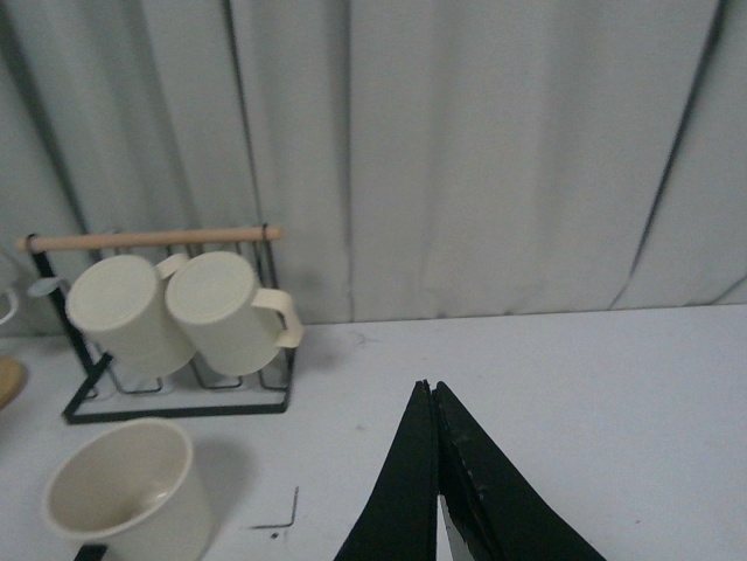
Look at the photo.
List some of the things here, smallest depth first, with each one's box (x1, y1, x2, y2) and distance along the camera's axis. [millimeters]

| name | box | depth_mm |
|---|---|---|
| white mug | [43, 418, 214, 561] | 375 |
| white mug | [67, 254, 196, 378] | 379 |
| white mug | [166, 251, 303, 376] | 389 |
| white mug | [0, 286, 20, 325] | 476 |
| black metal mug rack | [19, 224, 295, 424] | 496 |
| round wooden object | [0, 356, 23, 409] | 529 |

